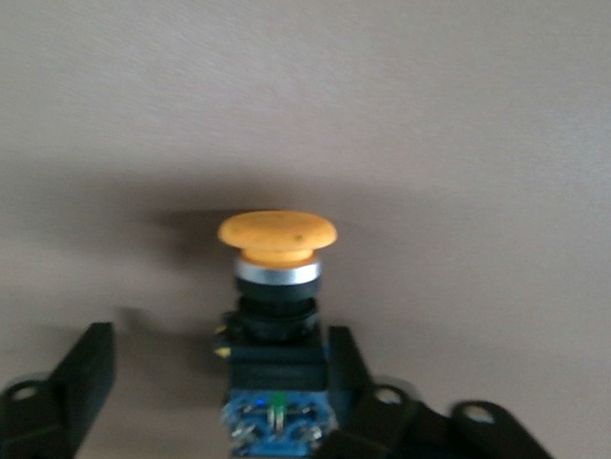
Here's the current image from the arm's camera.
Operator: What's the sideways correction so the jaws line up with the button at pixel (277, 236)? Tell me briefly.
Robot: Should be 1.8 cm right.
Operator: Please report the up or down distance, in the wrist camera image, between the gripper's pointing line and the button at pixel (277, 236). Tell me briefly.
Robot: Roughly 4.4 cm up.
